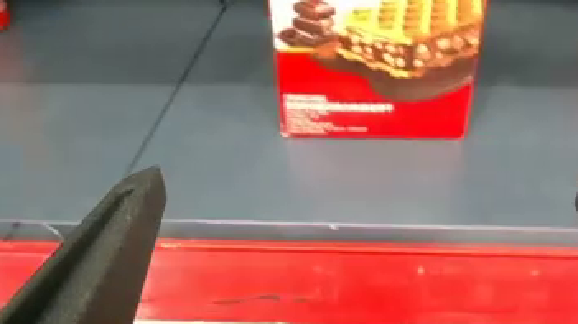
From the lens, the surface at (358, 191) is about 24.5 cm away.
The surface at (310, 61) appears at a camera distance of 26.1 cm.
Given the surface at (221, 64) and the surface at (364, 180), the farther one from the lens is the surface at (221, 64).
